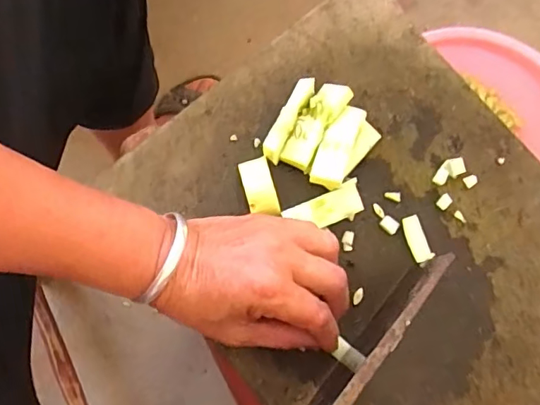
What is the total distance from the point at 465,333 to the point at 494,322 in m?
0.025

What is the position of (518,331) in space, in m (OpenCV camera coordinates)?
(0.182, 0.095, 0.380)

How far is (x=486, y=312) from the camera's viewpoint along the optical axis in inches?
14.90

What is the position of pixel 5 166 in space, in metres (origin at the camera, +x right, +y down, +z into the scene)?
(-0.144, -0.019, 0.266)

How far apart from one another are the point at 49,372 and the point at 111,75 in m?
0.390

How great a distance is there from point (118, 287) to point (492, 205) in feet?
0.921

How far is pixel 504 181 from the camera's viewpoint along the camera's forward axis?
1.303 feet

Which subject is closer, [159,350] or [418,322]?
[418,322]

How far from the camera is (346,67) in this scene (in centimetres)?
39.8

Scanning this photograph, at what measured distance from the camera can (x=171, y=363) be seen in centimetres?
73.8

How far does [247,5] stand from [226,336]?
66.8 cm

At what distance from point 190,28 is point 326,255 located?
607 millimetres

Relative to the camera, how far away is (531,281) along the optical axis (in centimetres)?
38.7

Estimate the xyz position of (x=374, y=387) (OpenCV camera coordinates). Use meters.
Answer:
(0.072, 0.128, 0.352)

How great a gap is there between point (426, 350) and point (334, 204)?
0.400ft

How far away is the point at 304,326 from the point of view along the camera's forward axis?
310 mm

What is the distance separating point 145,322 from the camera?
2.358 feet

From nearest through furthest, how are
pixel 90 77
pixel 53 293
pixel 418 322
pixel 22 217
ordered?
pixel 22 217
pixel 418 322
pixel 90 77
pixel 53 293

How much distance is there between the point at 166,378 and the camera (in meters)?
0.737

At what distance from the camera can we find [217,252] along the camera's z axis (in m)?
0.312

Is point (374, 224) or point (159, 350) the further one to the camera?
point (159, 350)

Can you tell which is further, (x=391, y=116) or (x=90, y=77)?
(x=90, y=77)

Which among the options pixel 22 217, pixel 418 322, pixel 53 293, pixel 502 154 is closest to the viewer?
pixel 22 217
